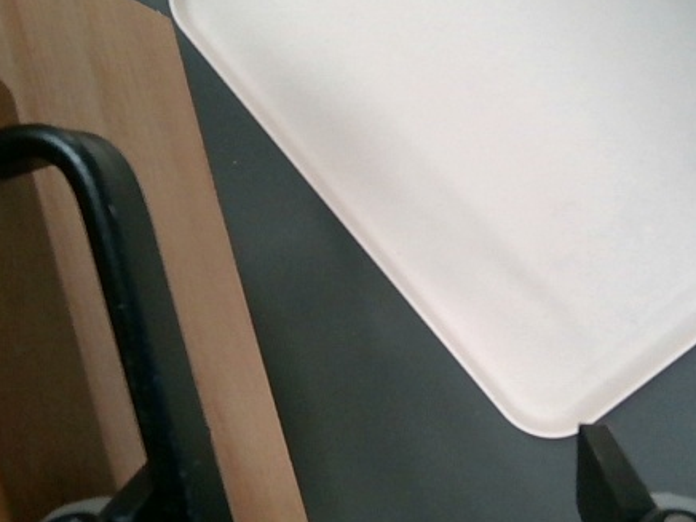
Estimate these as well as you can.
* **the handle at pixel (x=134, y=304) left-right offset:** 4 centimeters left
